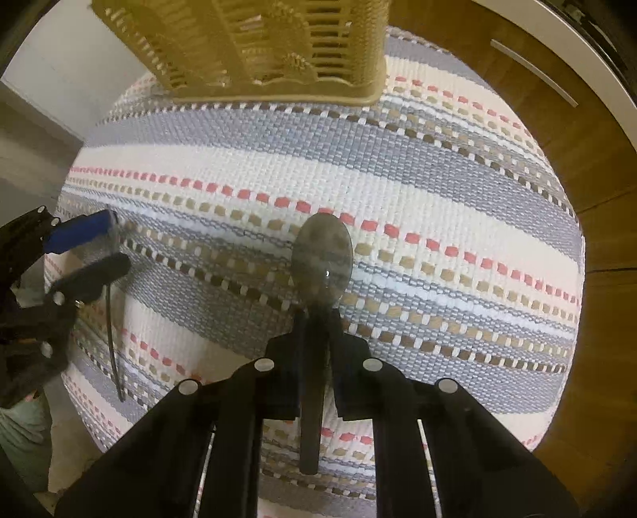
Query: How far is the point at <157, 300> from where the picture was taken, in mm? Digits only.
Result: 142
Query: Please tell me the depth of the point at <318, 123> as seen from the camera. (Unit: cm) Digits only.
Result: 14.3
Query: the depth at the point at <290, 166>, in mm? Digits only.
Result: 141
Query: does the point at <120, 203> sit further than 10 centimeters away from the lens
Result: yep
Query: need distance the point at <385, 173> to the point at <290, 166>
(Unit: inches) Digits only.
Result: 2.2
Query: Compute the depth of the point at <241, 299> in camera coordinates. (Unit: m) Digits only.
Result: 0.135
